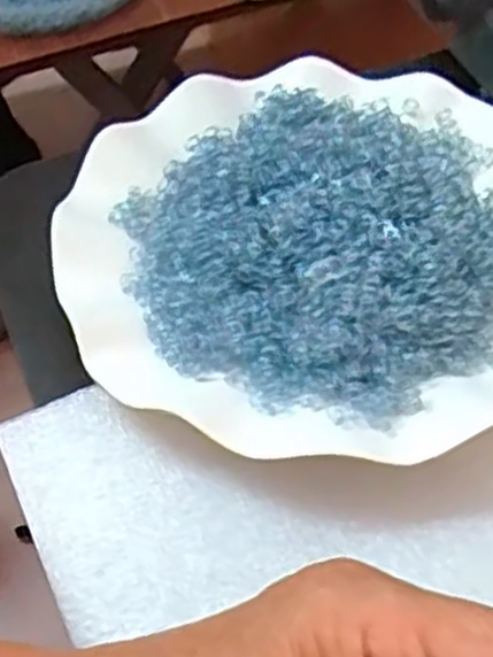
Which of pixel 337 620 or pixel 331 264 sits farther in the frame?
pixel 331 264

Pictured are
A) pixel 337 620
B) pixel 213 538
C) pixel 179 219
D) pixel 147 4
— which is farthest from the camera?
pixel 147 4

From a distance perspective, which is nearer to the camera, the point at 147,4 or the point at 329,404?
the point at 329,404

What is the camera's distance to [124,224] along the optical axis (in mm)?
334

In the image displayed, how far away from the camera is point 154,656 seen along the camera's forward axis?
210mm

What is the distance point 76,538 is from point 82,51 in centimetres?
55.2

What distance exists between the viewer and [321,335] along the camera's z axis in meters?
0.287

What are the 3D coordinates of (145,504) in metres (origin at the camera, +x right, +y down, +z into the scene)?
(-0.032, 0.056, 0.282)

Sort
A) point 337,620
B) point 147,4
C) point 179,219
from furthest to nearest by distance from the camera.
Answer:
point 147,4 > point 179,219 > point 337,620

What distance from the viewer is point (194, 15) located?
77.3 cm

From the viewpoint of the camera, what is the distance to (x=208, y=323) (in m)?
0.302

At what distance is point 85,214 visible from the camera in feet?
1.095

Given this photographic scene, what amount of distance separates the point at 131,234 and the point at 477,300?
122 mm

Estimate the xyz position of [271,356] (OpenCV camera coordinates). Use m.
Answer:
(0.008, 0.009, 0.295)

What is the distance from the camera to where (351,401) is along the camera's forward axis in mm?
283

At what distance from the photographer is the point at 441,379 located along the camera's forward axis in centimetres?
29.4

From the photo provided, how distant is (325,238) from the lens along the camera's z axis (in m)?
0.299

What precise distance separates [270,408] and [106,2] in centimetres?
55.5

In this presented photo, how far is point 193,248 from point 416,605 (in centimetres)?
15.8

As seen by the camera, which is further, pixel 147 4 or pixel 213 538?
pixel 147 4

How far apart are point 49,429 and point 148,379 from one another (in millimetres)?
38

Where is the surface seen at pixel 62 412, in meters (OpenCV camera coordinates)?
(-0.062, 0.029, 0.297)

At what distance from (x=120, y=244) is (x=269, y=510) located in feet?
0.368
